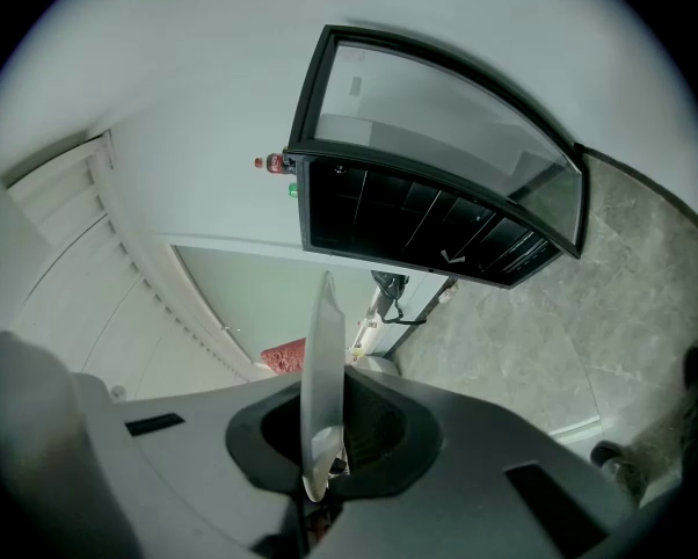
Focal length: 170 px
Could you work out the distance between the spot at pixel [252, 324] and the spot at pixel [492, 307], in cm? It comes to 267.8 cm.
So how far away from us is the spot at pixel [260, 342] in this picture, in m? The spot at pixel [260, 342] sits about 2.801 m away.
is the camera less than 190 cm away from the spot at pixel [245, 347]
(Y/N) N.
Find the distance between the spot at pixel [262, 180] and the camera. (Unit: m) Close to 0.750 m.
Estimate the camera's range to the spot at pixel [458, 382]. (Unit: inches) It's about 39.4 in away.
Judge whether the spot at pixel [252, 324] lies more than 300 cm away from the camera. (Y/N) N.
